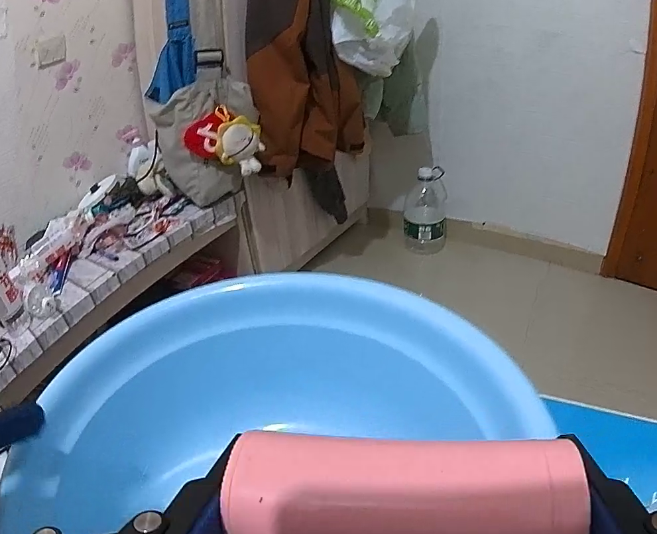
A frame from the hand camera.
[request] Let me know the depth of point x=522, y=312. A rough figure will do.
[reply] ~1.2 m
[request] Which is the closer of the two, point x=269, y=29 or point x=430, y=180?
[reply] point x=269, y=29
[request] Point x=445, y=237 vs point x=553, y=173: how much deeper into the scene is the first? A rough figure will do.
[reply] ~0.3 m
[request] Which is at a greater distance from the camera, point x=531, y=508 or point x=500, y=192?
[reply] point x=500, y=192
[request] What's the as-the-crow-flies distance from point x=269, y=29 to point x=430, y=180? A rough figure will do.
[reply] ~0.8 m
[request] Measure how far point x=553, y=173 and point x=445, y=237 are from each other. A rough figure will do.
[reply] ~0.5 m
